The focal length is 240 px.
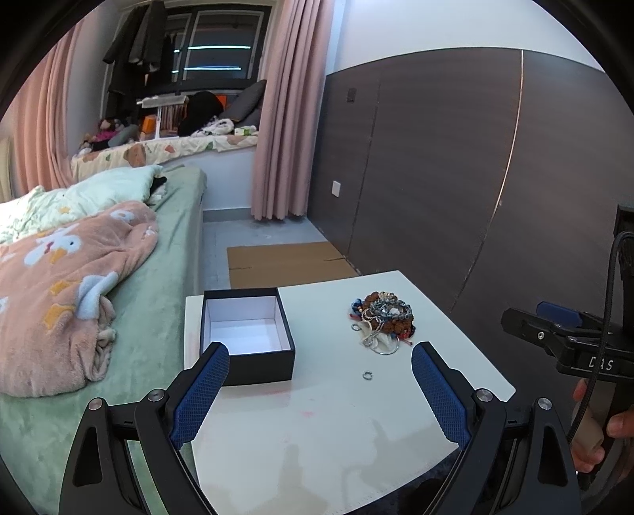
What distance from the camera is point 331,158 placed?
4.789ft

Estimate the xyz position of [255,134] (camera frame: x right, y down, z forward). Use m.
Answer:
(-0.437, -0.979, 1.445)

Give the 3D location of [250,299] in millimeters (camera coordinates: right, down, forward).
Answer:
(-95, 33, 328)

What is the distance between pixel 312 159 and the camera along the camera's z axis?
1.61 metres

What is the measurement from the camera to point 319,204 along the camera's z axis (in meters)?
1.69

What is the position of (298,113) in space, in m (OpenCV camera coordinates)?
(-0.134, -1.086, 1.371)

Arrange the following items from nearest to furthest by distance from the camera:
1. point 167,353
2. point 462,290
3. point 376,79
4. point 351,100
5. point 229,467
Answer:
1. point 229,467
2. point 167,353
3. point 462,290
4. point 376,79
5. point 351,100

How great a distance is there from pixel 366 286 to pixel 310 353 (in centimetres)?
19.9

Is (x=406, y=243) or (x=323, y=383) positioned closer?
(x=323, y=383)

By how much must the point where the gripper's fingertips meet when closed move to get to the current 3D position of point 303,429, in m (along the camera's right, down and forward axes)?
(-0.017, 0.130, 0.094)

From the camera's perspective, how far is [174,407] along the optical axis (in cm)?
6.0

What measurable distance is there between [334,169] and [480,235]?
1044 mm

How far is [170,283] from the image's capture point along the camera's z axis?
401 mm

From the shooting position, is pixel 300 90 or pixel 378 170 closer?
pixel 378 170

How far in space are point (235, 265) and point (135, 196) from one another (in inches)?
27.69

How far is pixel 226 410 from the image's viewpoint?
0.23 metres

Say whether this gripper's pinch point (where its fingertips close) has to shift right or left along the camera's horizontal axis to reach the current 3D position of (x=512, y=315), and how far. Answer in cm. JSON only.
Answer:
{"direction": "right", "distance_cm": 13.7}

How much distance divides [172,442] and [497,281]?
80.0 cm

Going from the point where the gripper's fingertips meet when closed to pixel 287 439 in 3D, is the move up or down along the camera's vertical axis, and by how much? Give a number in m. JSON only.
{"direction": "down", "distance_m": 0.136}

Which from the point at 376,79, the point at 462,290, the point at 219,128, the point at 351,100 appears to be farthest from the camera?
the point at 219,128

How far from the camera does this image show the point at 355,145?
3.915ft

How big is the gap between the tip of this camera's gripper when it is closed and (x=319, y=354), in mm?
203

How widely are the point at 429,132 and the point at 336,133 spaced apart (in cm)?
77.0

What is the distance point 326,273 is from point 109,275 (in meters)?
1.07

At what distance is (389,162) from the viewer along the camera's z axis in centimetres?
98.2

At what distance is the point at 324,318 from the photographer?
0.38 m

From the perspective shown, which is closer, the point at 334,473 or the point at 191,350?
the point at 334,473
